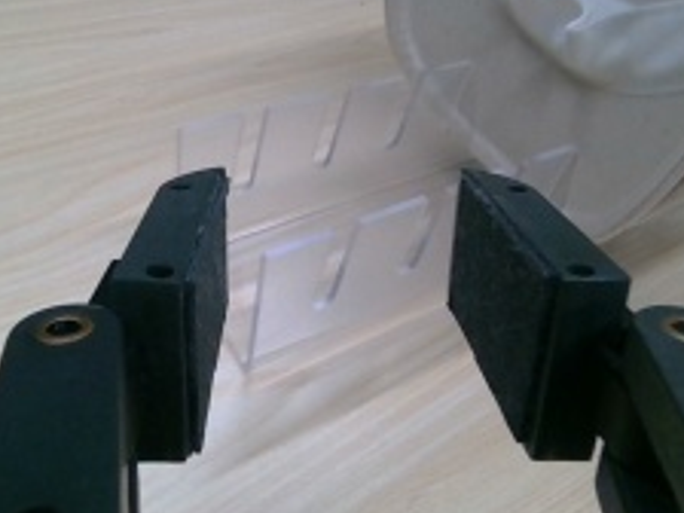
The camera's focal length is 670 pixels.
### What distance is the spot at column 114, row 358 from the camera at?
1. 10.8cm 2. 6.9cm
2

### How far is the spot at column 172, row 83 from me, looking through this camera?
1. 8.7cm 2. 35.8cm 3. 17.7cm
2

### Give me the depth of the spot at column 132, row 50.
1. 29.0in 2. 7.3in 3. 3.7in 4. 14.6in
4

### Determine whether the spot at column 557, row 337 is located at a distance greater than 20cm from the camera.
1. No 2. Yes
1

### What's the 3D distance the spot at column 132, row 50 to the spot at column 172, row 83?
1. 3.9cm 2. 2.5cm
1

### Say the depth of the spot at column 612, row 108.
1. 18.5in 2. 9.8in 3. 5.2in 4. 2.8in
2

